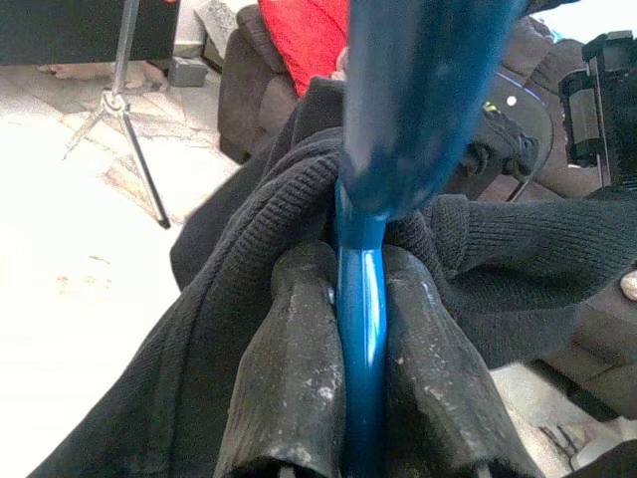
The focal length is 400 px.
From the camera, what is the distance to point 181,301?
0.109 m

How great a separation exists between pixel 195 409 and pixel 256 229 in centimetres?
5.5

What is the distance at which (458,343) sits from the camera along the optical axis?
0.063 metres

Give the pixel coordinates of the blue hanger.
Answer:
(360, 330)

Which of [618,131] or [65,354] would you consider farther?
[65,354]

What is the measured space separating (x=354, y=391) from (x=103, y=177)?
4.193ft

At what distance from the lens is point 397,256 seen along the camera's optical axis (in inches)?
3.47

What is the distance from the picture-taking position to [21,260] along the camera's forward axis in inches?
35.09

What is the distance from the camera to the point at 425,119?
0.060 meters

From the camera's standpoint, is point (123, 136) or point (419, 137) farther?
point (123, 136)

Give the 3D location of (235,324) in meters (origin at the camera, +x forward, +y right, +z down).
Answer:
(0.102, -0.021, 0.021)

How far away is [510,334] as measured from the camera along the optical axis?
126 mm

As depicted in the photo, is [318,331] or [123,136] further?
[123,136]

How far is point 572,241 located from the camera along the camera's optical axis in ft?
0.365

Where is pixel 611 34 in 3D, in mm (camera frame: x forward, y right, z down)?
(141, 105, -74)

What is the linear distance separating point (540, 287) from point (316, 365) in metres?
0.091

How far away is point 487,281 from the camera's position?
117mm

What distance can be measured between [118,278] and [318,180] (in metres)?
0.980
